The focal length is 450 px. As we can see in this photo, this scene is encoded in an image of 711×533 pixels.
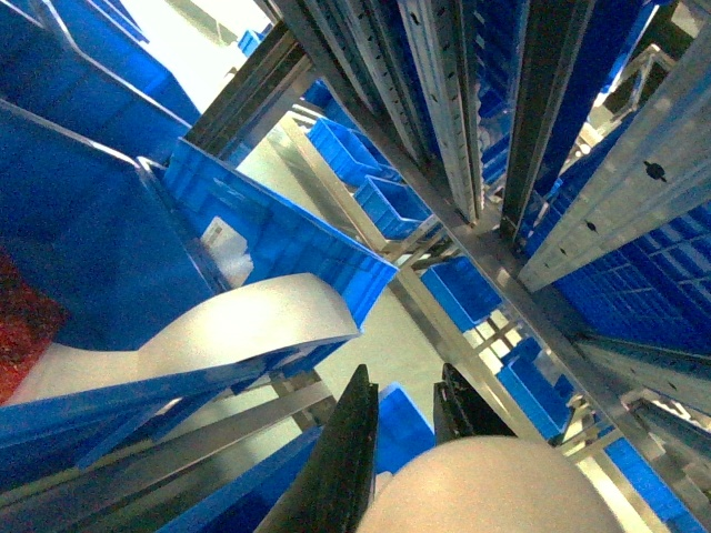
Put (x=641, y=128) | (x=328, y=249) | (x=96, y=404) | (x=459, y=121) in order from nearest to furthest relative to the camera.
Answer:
1. (x=641, y=128)
2. (x=96, y=404)
3. (x=459, y=121)
4. (x=328, y=249)

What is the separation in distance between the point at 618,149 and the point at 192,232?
0.60m

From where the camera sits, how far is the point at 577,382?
2.371 feet

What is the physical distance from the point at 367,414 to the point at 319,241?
0.58 meters

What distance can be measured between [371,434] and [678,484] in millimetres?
866

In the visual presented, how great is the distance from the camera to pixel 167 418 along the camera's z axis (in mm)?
521

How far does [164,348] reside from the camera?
0.53 meters

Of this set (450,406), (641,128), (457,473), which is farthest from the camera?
(641,128)

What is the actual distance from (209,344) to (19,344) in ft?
0.62

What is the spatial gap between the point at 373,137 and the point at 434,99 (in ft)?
1.54

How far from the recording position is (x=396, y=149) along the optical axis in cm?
81.9

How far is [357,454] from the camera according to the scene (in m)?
0.07

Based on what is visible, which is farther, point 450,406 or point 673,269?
point 673,269

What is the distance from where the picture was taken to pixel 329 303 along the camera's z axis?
62.9 centimetres

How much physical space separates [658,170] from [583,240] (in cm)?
14.6

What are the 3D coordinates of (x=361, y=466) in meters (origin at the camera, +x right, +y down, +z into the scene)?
(-0.001, 0.030, 0.071)

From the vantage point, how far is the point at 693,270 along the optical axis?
30.4cm

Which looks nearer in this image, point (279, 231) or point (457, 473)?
point (457, 473)

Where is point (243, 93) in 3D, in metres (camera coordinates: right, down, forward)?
(-0.228, -0.342, 0.823)

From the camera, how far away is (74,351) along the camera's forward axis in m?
0.52

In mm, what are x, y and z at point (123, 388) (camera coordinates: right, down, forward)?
(-180, 83, 327)

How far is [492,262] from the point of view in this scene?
0.73 metres

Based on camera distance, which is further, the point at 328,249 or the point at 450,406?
the point at 328,249
